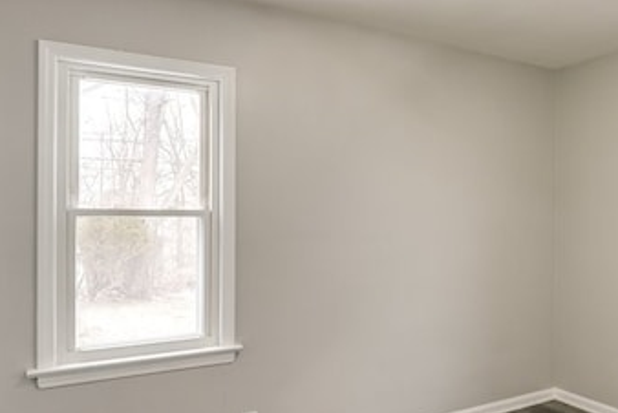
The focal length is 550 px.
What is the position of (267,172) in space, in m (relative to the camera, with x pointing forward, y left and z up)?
(3.12, 0.20, 0.18)

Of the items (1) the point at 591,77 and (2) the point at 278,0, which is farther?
(1) the point at 591,77

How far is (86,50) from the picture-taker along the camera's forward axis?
2806 millimetres

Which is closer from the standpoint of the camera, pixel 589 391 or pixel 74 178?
pixel 74 178

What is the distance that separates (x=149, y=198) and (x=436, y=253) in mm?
1773

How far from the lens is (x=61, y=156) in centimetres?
277

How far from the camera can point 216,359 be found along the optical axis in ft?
9.75

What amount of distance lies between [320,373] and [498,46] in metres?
2.41

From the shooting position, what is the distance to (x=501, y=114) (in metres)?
3.84

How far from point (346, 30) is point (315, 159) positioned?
0.81 meters

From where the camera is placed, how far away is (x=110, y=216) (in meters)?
2.85

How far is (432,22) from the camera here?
3.27 m

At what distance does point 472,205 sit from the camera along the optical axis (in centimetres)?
371

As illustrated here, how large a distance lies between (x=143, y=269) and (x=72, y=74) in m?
0.97

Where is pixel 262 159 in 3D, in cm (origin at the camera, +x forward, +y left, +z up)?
(312, 23, 25)

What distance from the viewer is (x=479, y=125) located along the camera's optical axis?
148 inches

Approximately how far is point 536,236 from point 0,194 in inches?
130

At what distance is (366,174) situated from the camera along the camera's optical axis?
11.1 feet

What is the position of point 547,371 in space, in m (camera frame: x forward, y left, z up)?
(3.95, -1.84, -1.28)

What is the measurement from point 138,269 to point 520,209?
2596mm
